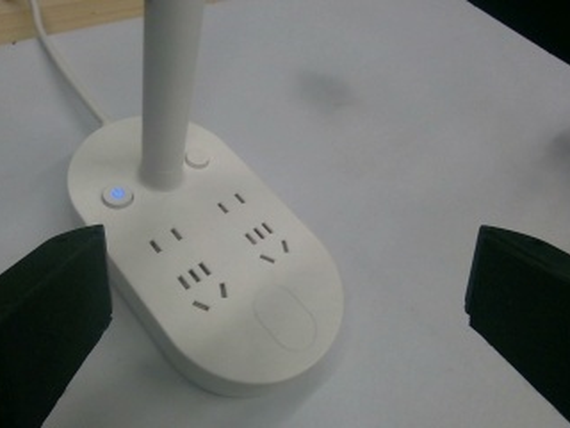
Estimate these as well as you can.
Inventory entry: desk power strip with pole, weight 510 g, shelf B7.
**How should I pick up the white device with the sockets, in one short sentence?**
Unplug it first, then lift it by its base while keeping the cord clear.

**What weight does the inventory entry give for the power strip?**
510 g

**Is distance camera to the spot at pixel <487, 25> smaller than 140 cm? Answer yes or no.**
yes

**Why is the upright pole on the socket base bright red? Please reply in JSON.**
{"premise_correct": false, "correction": "The upright pole is white, not bright red."}

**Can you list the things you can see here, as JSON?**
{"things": ["white base with power sockets", "upright pole", "lit button", "unlit button", "cord", "pale table surface", "two dark gripper fingers"]}

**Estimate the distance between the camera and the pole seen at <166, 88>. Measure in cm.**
15.8

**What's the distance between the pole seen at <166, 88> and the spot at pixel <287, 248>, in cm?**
10.3

